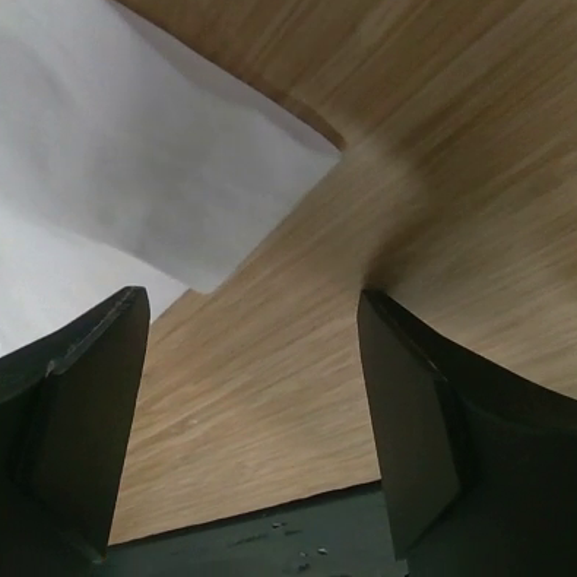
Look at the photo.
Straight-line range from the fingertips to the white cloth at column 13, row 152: 7.4 cm.
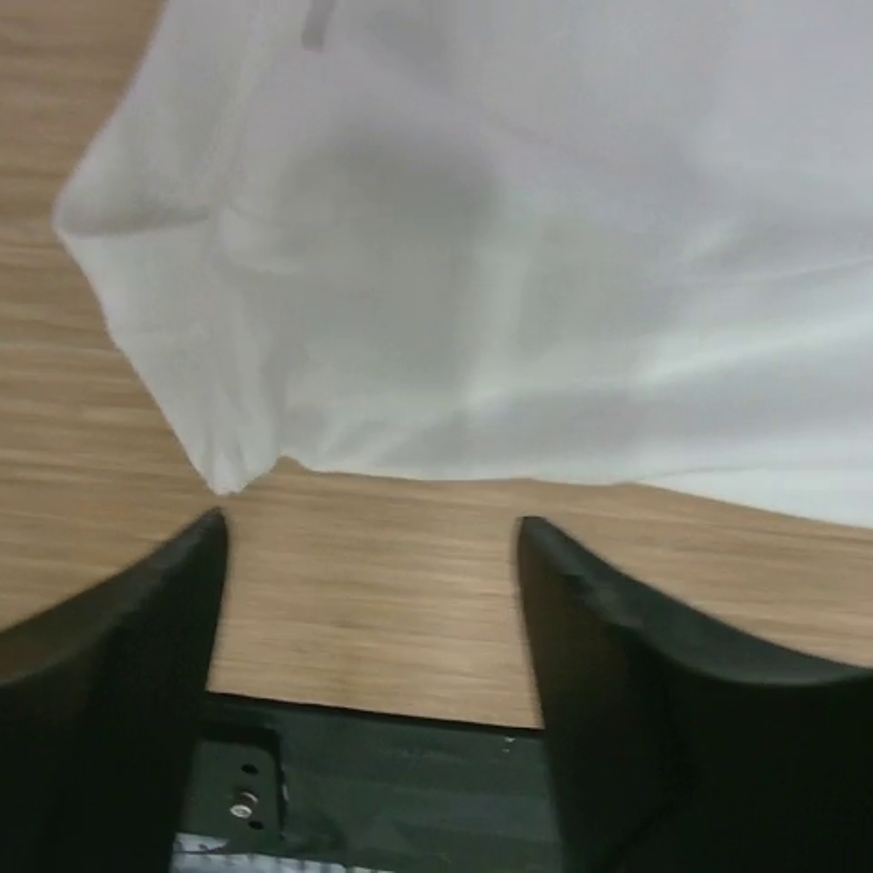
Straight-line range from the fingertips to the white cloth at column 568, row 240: 7.5 cm.
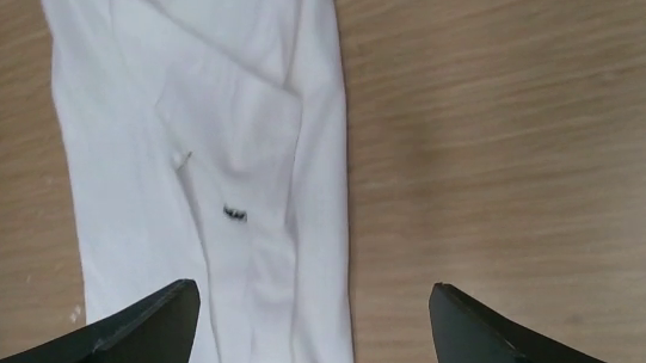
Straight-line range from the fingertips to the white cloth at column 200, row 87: 21.6 cm.
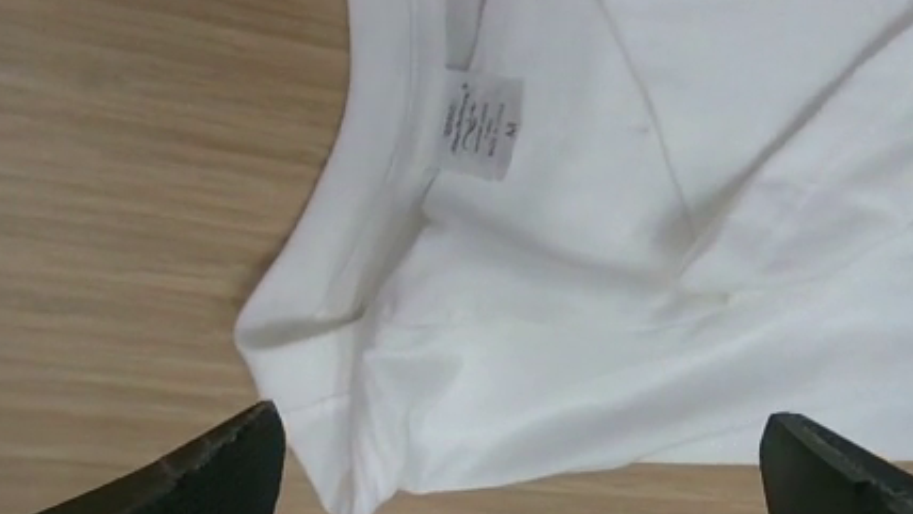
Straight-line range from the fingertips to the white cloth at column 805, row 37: 18.9 cm.
